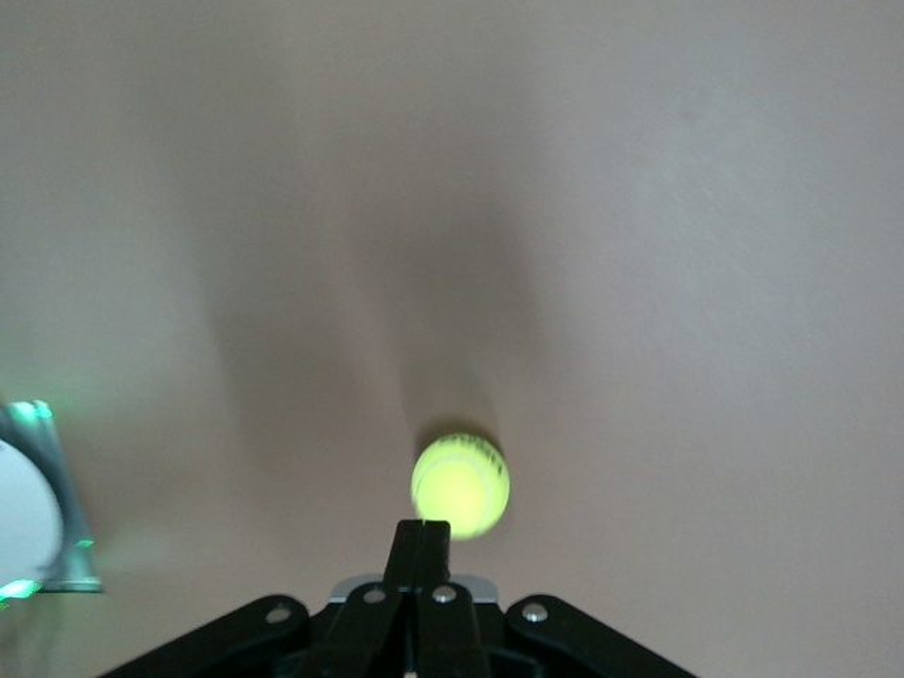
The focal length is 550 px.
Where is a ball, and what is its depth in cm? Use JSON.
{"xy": [459, 479], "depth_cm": 33.9}
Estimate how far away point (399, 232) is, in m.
0.362
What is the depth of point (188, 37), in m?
0.358
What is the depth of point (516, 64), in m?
0.320
